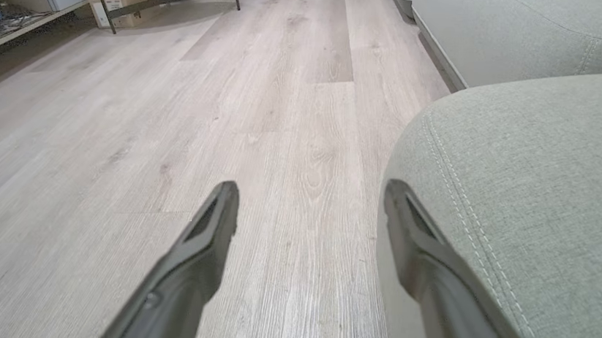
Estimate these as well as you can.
For the spot at 552,131 and the spot at 317,213, which is farther from the camera? Answer in JSON. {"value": "spot at 317,213"}
For the spot at 366,168 and the spot at 430,168, which is farther from the camera? Answer in JSON. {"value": "spot at 366,168"}
For the spot at 502,247 and the spot at 594,58, which is farther from the camera? Answer in JSON. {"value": "spot at 594,58"}
the camera and the spot at 135,321 more than 3 centimetres apart? Answer in JSON. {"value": true}
